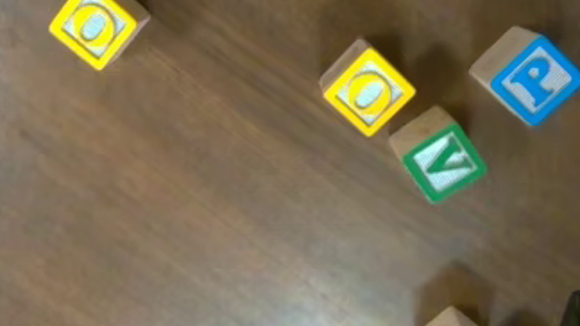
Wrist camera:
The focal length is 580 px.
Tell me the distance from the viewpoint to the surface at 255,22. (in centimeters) Maybe 28.3 centimeters.
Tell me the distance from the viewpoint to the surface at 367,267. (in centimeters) Maybe 33.2 centimeters.
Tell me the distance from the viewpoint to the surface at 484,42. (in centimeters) Maybe 28.8 centimeters.
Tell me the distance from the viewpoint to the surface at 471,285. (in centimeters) Maybe 33.6 centimeters.
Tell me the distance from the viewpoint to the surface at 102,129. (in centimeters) Maybe 30.2 centimeters.
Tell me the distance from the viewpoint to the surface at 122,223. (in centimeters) Maybe 32.2 centimeters.
